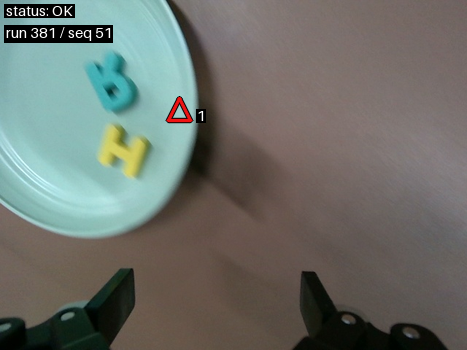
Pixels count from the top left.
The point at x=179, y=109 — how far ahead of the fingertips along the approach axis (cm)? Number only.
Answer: 3.2
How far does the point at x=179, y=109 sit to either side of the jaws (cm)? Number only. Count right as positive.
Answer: -2.7
